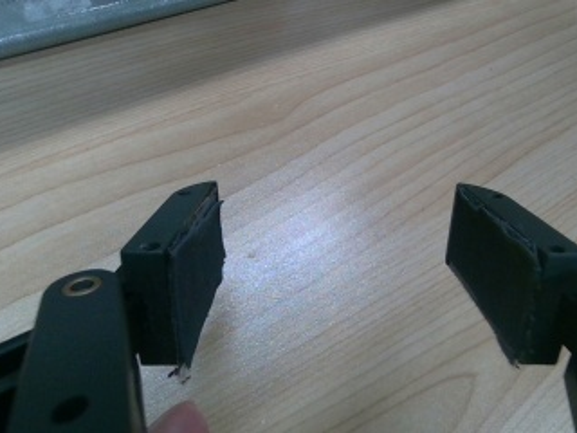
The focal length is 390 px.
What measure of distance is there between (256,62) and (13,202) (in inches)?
4.43

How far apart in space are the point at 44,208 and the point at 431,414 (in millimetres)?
147

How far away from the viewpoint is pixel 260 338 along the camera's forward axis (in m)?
0.127

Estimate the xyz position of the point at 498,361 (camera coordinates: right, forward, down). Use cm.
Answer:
(7.3, 13.1, 5.1)

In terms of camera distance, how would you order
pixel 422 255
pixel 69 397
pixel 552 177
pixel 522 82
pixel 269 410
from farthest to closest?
pixel 522 82 > pixel 552 177 > pixel 422 255 > pixel 269 410 > pixel 69 397

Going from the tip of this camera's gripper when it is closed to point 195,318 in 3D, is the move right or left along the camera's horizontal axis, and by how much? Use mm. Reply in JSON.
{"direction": "left", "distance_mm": 32}

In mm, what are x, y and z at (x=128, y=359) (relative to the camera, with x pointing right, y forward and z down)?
(-23, 58, 21)

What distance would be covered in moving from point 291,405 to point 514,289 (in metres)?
0.075

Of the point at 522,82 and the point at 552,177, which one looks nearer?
the point at 552,177

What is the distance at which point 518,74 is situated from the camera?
7.97 inches

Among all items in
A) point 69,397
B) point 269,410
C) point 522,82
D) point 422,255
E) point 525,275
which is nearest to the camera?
point 69,397

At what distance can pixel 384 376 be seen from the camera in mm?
126

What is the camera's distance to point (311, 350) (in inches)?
5.01

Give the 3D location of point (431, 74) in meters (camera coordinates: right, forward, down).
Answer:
(0.073, 0.193, -0.072)

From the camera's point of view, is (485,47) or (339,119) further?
(485,47)

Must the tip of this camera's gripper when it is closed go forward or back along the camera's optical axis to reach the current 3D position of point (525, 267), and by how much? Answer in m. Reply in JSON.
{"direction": "back", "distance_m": 0.034}

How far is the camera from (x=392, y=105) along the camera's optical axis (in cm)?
18.1

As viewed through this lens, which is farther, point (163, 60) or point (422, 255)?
point (163, 60)

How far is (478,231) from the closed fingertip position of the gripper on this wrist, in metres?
0.039

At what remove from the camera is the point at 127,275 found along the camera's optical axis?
7.5 cm

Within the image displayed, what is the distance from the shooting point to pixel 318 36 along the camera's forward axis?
19.6 centimetres

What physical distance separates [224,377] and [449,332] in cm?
7.8

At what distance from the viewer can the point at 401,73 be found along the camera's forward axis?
0.628 feet

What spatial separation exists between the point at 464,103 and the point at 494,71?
3.5 centimetres

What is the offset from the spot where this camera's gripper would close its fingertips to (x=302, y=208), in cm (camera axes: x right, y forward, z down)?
(-0.6, 4.3, 0.1)

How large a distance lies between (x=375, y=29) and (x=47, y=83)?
15.5 cm

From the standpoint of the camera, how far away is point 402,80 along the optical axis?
0.620 ft
